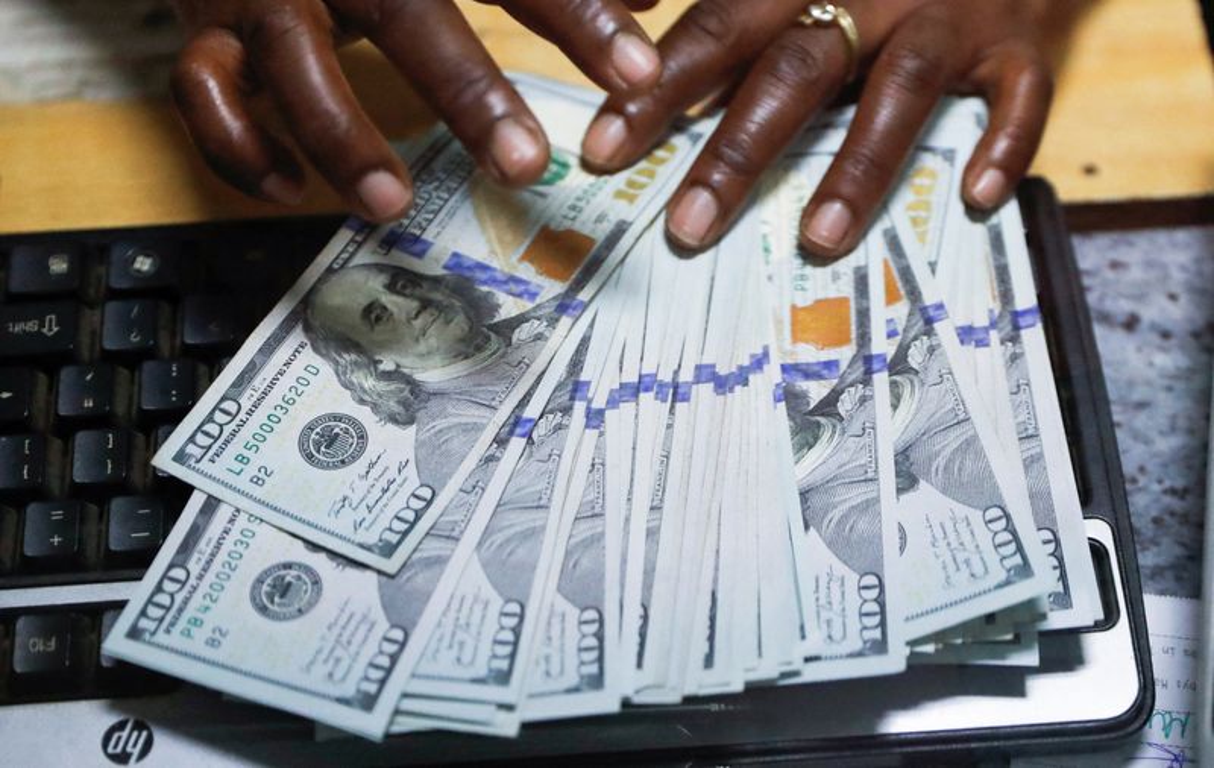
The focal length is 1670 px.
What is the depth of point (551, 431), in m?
0.402
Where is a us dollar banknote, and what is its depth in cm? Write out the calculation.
Position in the image: (415, 345)
Opposite edges: (237, 504), (697, 135)
Span in the image = √((697 − 237)² + (504 − 135)²) = 590 px
Physical span ≈ 14.5 cm
Distance = focal length × physical span ÷ span in the image = 1670 × 14.5 ÷ 590 = 41.0 cm
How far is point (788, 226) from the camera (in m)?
0.437
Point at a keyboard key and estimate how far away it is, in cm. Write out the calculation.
Position in the image: (144, 266)
Opposite edges: (106, 267), (184, 266)
Span in the image = √((184 − 106)² + (267 − 266)²) = 78 px
Physical span ≈ 1.9 cm
Distance = focal length × physical span ÷ span in the image = 1670 × 1.9 ÷ 78 = 40.7 cm
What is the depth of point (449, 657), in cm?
37.5
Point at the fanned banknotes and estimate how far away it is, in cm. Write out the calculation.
Position in the image: (621, 450)
Opposite edges: (181, 518), (1053, 389)
Span in the image = √((1053 − 181)² + (518 − 389)²) = 881 px
Physical span ≈ 20.9 cm
Distance = focal length × physical span ÷ span in the image = 1670 × 20.9 ÷ 881 = 39.6 cm
